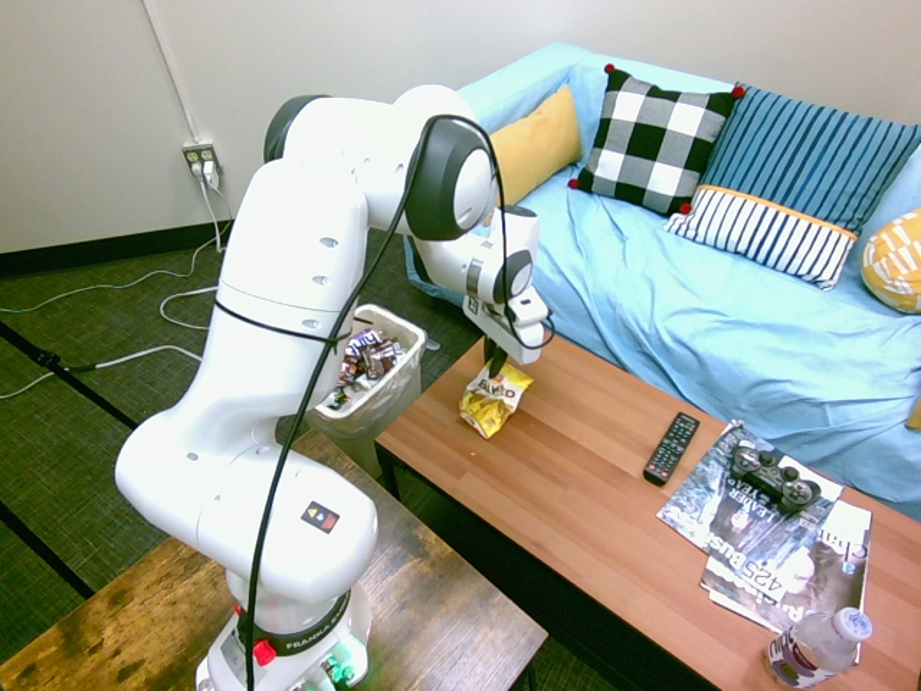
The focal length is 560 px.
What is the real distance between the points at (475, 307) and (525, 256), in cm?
22.4
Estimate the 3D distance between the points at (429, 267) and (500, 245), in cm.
11.5
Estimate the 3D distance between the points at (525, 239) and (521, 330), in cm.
15.4
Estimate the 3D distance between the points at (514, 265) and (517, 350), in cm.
19.1
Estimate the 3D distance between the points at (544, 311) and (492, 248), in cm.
16.8
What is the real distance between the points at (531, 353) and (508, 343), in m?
0.05
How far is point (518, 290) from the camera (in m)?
0.88
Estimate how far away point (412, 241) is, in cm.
82.1
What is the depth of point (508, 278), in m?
0.85
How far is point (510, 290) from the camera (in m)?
0.86
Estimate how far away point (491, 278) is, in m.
0.85
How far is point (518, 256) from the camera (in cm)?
85.7
